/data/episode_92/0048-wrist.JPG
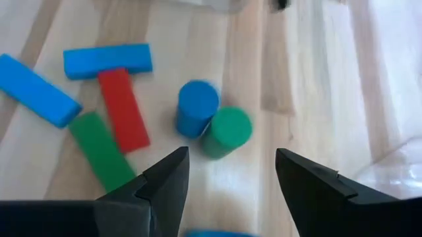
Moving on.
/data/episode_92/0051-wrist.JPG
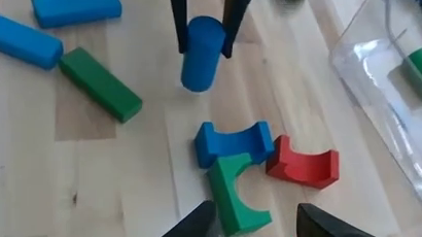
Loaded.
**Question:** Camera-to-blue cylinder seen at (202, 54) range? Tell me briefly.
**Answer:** Maybe 27 centimetres.

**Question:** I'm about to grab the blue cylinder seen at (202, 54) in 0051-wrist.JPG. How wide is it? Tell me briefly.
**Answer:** The blue cylinder seen at (202, 54) in 0051-wrist.JPG: about 3 centimetres.

